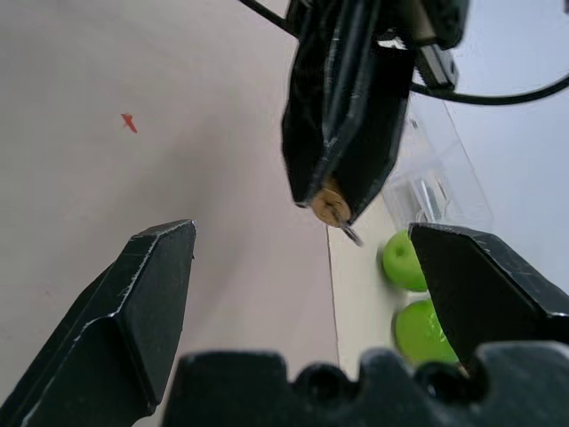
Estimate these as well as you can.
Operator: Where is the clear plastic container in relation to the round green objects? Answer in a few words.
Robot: Next to them, just above
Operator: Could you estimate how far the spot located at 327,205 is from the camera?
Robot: Roughly 11.0 cm.
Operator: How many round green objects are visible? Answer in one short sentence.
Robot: There are two round green objects.
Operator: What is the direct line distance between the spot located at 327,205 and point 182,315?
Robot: Roughly 5.3 cm.
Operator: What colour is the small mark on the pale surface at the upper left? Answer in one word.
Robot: Red
